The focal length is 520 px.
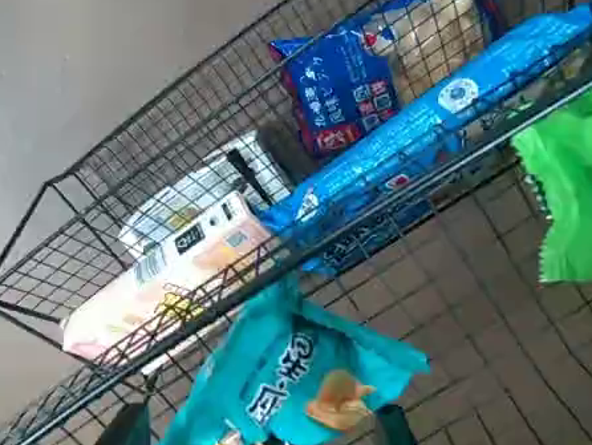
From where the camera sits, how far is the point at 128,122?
475mm

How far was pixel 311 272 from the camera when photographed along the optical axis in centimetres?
35.6

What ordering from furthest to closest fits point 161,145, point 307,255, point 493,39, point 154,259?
point 161,145 → point 493,39 → point 154,259 → point 307,255

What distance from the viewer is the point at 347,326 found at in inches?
5.77

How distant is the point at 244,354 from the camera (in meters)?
0.14

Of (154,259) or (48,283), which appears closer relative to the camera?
(154,259)

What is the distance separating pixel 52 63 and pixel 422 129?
1.188 feet

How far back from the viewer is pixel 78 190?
1.678 feet

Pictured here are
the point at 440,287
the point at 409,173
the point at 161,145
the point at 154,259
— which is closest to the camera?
the point at 409,173

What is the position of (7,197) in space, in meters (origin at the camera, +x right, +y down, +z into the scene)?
(-0.291, -0.025, 0.515)

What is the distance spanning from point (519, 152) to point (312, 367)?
8.0cm

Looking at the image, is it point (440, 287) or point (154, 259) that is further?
point (440, 287)

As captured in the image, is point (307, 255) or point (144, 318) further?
point (144, 318)

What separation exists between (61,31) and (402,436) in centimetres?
48.2

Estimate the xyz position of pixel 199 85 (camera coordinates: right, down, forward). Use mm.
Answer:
(-90, -128, 484)

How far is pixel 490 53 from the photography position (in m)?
0.30

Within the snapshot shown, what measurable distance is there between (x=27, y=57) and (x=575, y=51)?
0.45 meters

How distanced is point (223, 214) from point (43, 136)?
28.0 cm

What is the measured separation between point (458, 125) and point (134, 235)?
0.31 meters

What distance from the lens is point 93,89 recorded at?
0.49 meters

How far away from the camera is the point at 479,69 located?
0.30 m

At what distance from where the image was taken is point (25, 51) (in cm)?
47.7

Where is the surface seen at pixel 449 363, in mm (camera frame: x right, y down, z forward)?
(168, 155, 559)
